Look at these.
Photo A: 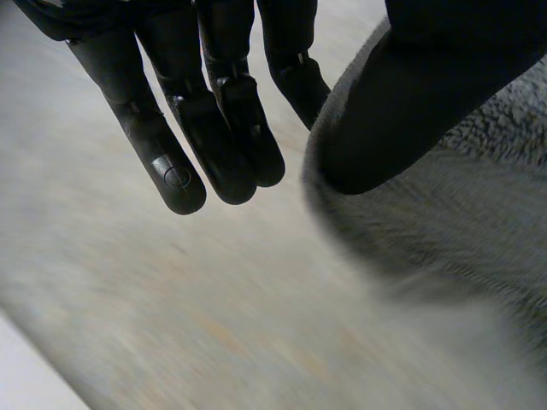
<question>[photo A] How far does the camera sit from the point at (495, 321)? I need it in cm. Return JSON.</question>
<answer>{"answer_cm": 45.4}</answer>
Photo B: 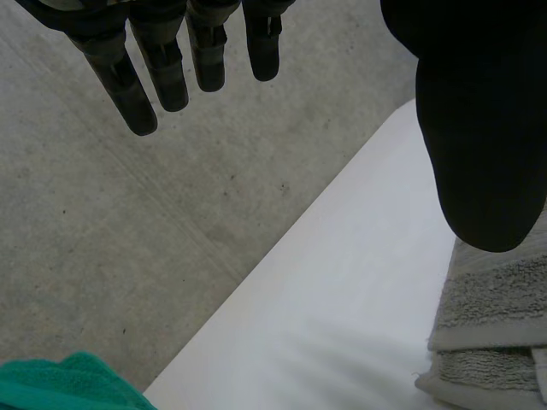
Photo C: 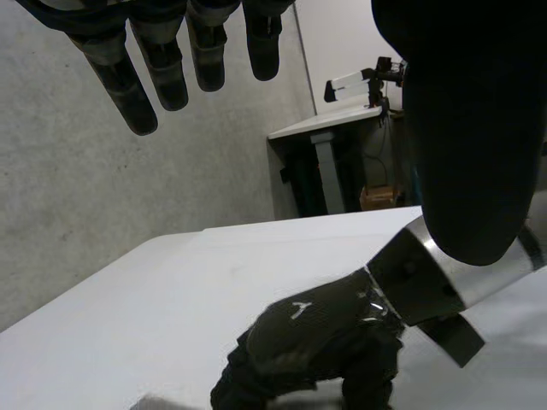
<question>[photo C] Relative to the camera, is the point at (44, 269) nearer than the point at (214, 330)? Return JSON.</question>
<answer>{"answer": false}</answer>
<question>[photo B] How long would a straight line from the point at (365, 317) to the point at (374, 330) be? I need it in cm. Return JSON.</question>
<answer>{"answer_cm": 2.4}</answer>
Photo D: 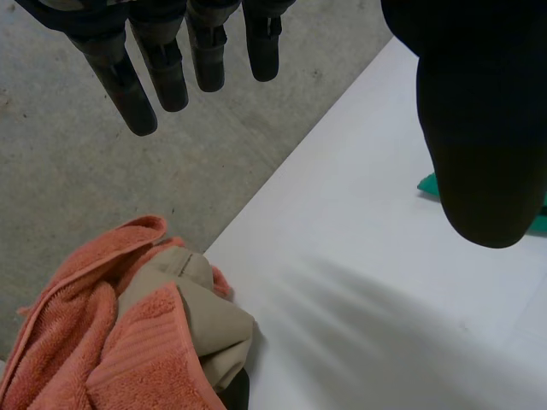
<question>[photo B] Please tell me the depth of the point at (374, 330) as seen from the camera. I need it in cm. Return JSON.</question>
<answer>{"answer_cm": 30.8}</answer>
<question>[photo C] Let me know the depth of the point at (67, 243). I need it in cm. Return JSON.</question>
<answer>{"answer_cm": 72.5}</answer>
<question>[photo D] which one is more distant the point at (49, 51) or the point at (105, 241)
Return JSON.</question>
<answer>{"answer": "point at (49, 51)"}</answer>
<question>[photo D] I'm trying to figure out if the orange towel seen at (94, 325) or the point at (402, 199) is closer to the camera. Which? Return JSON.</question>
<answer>{"answer": "orange towel seen at (94, 325)"}</answer>
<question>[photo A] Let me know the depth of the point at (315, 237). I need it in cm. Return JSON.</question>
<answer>{"answer_cm": 55.5}</answer>
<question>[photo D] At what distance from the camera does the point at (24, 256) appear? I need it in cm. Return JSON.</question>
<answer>{"answer_cm": 54.9}</answer>
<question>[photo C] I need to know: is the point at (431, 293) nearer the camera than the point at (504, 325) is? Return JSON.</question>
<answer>{"answer": true}</answer>
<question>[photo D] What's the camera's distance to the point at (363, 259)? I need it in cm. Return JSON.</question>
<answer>{"answer_cm": 31.8}</answer>
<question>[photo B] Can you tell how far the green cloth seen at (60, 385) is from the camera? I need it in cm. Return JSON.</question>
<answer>{"answer_cm": 29.5}</answer>
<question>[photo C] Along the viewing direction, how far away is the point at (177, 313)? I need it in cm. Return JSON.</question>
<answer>{"answer_cm": 49.5}</answer>
